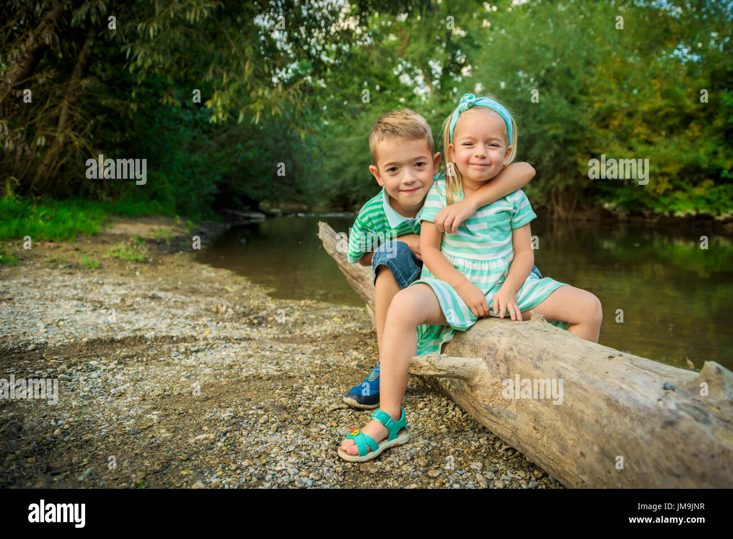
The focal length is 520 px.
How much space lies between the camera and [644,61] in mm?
17750

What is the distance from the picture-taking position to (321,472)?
87.6 inches

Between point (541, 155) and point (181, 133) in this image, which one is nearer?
point (181, 133)

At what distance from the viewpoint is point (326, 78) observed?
34.6 feet

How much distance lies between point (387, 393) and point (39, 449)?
157 cm

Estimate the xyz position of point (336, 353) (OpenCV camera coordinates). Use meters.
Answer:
(-0.23, 0.64, 3.97)

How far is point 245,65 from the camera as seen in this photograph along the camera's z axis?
8.52m

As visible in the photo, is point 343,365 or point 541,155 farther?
point 541,155

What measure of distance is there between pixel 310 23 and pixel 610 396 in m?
9.93

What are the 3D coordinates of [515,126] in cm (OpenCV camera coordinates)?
(74, -71, 256)

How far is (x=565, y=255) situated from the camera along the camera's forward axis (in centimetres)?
1007

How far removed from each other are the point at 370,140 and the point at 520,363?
1.31 m

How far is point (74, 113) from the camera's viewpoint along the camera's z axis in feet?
30.4

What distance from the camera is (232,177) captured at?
1945 cm

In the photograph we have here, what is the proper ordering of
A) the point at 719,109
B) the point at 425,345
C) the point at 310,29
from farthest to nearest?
1. the point at 719,109
2. the point at 310,29
3. the point at 425,345

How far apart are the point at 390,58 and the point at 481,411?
31.9ft

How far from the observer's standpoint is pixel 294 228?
17516mm

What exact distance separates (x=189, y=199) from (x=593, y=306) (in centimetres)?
1421

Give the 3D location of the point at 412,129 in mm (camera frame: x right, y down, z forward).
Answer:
(224, -684, 2523)

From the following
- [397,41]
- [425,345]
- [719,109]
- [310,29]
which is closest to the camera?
[425,345]

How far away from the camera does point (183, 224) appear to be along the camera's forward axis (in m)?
12.5

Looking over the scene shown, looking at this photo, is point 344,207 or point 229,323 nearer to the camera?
point 229,323

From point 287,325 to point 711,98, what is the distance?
17863 millimetres
